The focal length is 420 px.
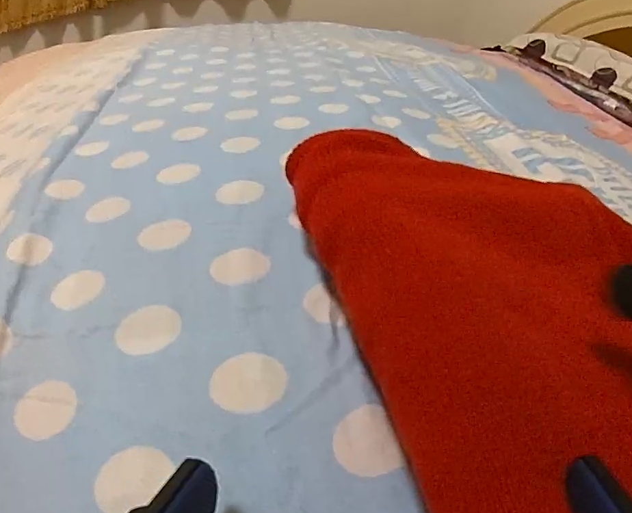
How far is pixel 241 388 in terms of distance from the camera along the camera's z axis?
13.7 cm

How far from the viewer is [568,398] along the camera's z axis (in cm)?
11.2

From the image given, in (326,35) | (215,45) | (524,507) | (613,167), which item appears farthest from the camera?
(326,35)

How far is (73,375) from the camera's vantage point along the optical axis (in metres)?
0.134

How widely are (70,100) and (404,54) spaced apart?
20.55 inches

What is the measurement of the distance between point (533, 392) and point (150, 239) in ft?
0.606

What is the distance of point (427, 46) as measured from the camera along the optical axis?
793 mm

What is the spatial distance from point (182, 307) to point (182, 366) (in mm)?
31

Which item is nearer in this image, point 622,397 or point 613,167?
point 622,397

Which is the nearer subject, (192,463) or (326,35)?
(192,463)

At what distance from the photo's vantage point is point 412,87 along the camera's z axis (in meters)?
0.467

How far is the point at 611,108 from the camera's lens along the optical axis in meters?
0.694

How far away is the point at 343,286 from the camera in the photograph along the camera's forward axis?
0.168 metres

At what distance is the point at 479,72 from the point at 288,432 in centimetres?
71.6

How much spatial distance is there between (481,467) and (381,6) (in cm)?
191.1

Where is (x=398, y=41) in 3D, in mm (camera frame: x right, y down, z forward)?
(150, -464, 796)

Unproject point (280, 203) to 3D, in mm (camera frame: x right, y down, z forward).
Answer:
(-20, -30, 235)

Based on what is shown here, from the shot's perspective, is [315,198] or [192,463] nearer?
[192,463]

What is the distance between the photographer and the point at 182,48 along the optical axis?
1.950 ft

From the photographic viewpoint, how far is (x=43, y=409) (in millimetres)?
121

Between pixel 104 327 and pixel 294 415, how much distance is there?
3.44 inches

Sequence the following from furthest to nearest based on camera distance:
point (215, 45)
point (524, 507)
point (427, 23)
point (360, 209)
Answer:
point (427, 23) → point (215, 45) → point (360, 209) → point (524, 507)

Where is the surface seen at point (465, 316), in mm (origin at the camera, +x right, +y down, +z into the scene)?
(52, 20, 139)
